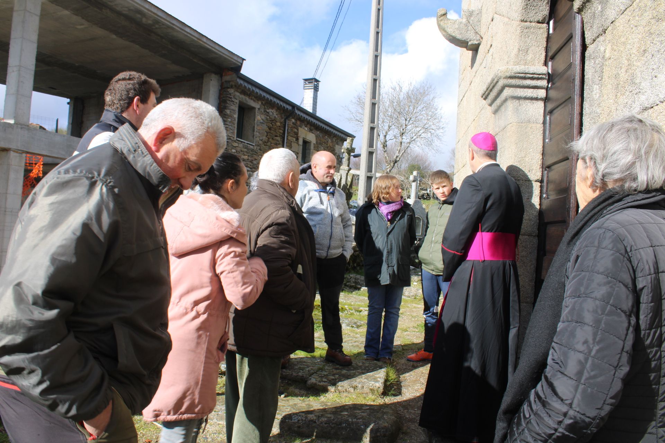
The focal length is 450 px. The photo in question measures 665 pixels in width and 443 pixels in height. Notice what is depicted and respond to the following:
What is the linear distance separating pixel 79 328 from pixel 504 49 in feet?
10.5

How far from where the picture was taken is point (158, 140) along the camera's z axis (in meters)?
1.36

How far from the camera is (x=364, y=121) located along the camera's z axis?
1256 centimetres

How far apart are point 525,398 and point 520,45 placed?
2.55 metres

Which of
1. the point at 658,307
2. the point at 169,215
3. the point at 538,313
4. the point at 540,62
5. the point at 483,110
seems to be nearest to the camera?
the point at 658,307

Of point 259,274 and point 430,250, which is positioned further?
point 430,250

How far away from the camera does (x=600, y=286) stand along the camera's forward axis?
1271mm

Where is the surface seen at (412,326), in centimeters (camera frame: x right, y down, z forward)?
(101, 133, 568)

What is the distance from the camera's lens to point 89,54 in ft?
36.1

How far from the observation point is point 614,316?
4.07ft

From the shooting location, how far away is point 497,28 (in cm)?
337

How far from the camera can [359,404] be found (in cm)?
307

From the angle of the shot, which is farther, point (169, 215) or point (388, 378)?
point (388, 378)

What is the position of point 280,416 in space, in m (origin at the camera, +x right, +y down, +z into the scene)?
(-0.34, 1.27, 2.94)

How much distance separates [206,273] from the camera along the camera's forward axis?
1.96 m

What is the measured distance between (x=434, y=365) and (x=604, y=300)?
1.63m

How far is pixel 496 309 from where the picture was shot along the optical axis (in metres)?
2.63

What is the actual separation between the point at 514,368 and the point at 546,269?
2.34ft

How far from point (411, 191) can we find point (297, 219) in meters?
22.3

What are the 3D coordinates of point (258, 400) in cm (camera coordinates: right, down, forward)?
(-38, 91, 228)

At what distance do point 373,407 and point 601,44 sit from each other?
2.50 metres

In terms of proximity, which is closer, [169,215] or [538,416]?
[538,416]

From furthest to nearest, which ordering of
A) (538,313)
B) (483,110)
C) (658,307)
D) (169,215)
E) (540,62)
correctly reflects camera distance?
1. (483,110)
2. (540,62)
3. (169,215)
4. (538,313)
5. (658,307)
